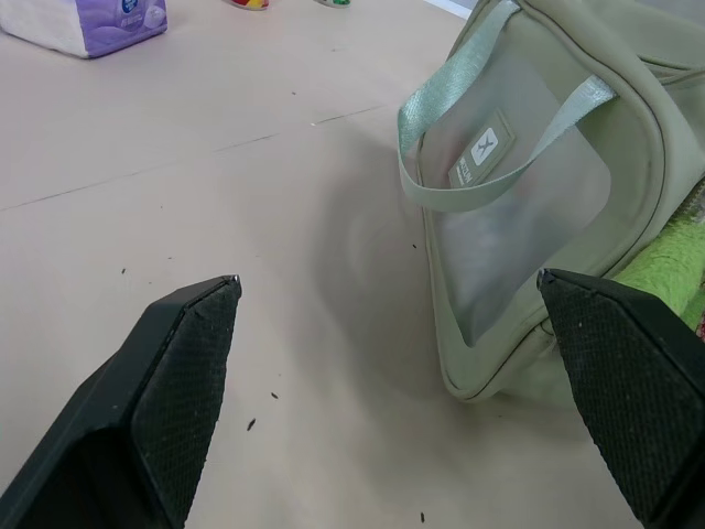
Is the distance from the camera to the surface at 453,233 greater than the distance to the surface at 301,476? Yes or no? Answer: yes
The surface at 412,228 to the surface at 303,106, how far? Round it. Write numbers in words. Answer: seven inches
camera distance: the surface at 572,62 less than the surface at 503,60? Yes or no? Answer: yes
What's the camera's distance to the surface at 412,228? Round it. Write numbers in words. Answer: twelve inches
